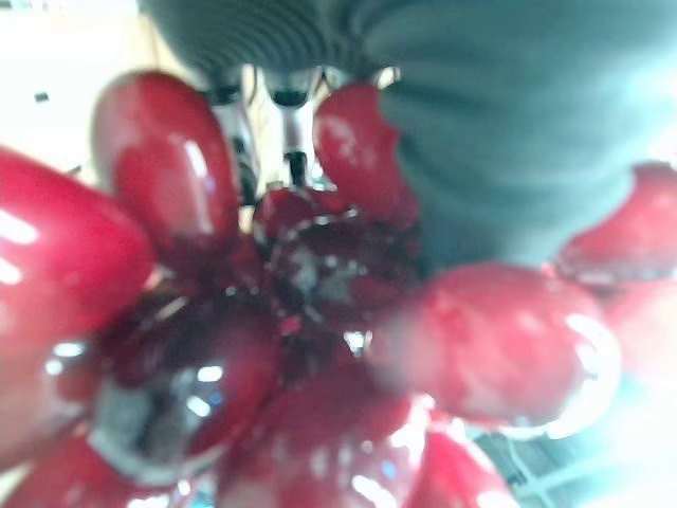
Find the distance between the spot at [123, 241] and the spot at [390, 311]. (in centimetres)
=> 6.5 cm
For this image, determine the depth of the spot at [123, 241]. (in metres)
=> 0.074 m
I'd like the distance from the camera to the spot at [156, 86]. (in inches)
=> 3.0 in
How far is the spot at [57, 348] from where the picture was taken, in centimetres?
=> 7.0 cm
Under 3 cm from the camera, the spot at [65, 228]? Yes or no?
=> No
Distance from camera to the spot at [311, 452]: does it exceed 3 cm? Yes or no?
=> Yes
